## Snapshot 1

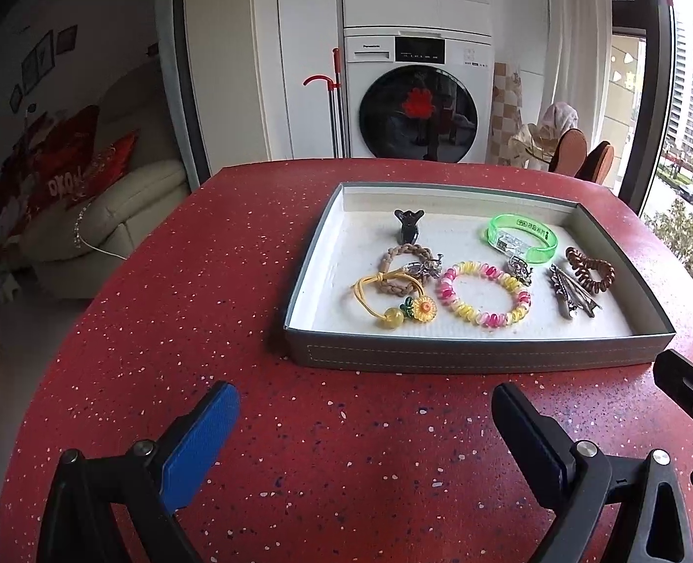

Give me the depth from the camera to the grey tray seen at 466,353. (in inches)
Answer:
approximately 6 inches
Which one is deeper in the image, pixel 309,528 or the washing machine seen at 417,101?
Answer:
the washing machine seen at 417,101
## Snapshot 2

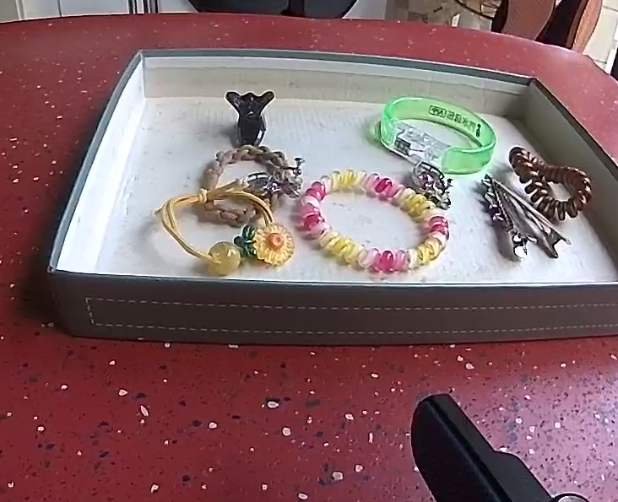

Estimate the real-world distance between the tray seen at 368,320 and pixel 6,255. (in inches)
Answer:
approximately 7 inches
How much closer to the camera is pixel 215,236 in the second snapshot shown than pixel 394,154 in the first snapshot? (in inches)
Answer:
39 inches
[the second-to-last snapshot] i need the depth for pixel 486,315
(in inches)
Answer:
approximately 8 inches
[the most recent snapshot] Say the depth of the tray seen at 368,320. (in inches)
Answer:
approximately 7 inches
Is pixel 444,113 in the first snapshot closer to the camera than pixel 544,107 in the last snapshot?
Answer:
no
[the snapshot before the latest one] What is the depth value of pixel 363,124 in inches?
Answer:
approximately 46 inches
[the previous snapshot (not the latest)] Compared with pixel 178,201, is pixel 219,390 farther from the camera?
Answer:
no
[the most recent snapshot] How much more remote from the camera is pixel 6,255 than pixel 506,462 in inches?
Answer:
approximately 5 inches
